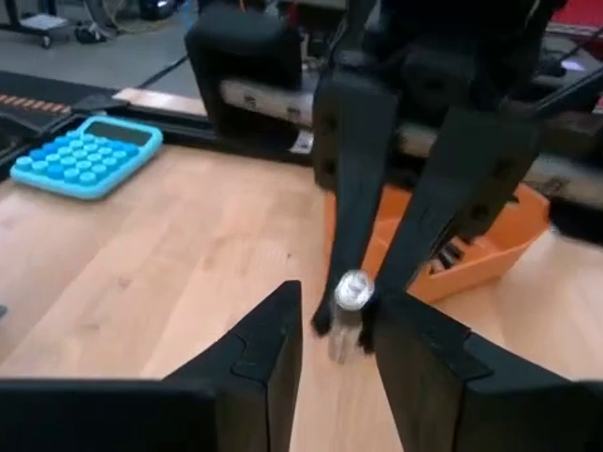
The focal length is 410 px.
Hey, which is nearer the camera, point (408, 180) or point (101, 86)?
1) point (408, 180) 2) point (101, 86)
1) point (408, 180)
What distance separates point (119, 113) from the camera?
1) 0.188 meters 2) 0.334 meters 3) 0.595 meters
3) 0.595 meters
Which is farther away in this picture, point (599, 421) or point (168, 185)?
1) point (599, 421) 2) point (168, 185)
2) point (168, 185)
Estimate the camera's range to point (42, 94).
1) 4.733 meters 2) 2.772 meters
2) 2.772 meters
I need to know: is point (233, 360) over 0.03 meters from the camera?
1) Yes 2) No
1) Yes
